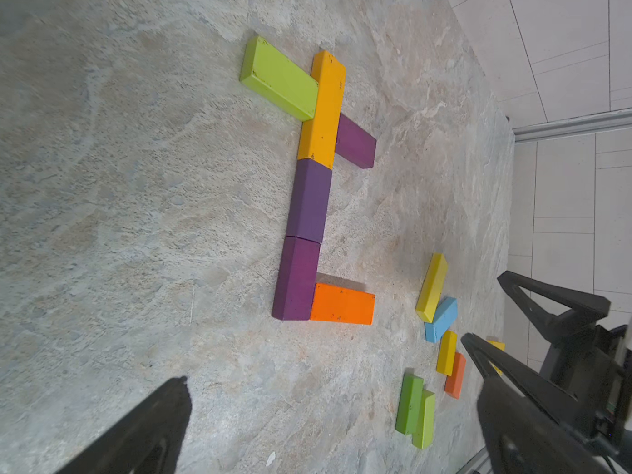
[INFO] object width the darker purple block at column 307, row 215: 0.030 meters
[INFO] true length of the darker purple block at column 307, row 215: 0.059 meters
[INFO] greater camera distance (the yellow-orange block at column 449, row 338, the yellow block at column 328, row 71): the yellow-orange block
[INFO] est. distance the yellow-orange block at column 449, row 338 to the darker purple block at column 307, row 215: 0.331 meters
